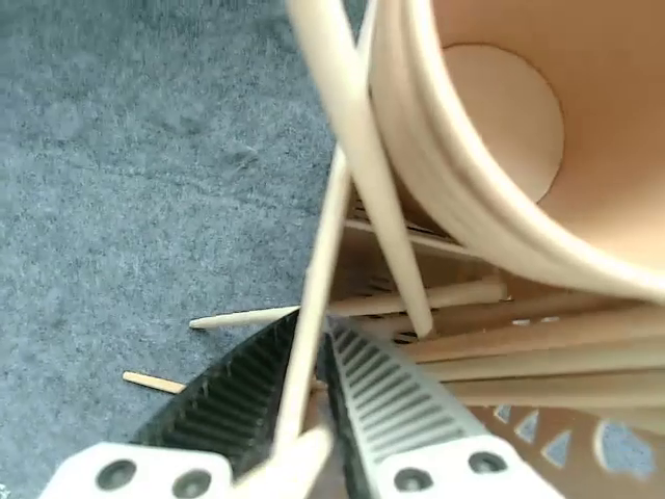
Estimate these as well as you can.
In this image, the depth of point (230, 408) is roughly 92 millimetres.
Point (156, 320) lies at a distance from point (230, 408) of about 181 millimetres.
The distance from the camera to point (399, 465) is 74 millimetres.
